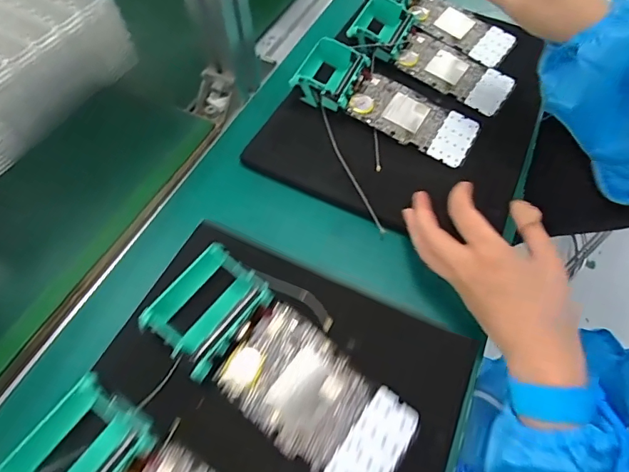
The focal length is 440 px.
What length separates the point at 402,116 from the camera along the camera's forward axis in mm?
436

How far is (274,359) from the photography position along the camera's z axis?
0.326 meters

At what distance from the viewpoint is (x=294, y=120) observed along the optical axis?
17.57 inches

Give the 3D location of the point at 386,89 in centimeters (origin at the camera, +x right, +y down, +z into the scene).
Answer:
(7.9, -15.8, 45.3)

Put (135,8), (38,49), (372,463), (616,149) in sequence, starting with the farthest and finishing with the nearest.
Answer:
(135,8) > (38,49) > (616,149) > (372,463)

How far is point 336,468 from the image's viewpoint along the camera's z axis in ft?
0.991

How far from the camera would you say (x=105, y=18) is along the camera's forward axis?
421 mm

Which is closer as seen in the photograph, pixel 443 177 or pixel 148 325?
pixel 148 325

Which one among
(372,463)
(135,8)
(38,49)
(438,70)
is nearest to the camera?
(372,463)

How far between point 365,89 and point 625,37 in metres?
0.236

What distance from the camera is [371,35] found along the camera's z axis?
0.462m

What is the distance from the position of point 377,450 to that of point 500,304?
12.6 cm

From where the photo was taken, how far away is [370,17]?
507 millimetres

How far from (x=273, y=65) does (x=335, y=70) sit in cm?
7.6

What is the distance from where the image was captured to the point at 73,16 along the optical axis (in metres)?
0.416

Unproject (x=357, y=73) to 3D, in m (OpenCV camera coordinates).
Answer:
(0.046, -0.167, 0.434)

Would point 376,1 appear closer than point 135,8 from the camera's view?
Yes

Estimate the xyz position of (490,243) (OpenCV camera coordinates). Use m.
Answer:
(0.122, 0.004, 0.299)

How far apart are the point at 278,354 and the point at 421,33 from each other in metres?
0.395

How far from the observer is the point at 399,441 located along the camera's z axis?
30.8cm

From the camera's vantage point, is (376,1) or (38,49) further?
(376,1)

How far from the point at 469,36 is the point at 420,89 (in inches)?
4.66

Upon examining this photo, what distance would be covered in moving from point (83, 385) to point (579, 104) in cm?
39.4
